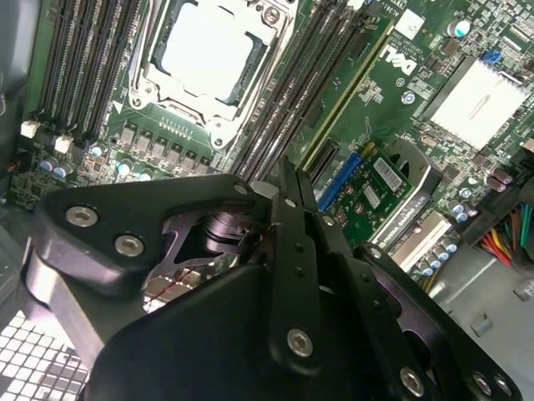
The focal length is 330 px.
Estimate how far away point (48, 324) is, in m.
0.076
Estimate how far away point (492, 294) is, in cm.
22.8
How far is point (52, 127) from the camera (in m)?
0.200
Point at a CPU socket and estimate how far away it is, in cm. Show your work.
Pixel: (212, 53)
Edge pixels: (150, 22), (269, 81)
Size in pixels = √((269 - 150)² + (81 - 22)²) = 133 px
Physical size ≈ 7.4 cm
Depth = focal length × physical size / size in pixels = 330 × 7.4 / 133 = 18.4 cm
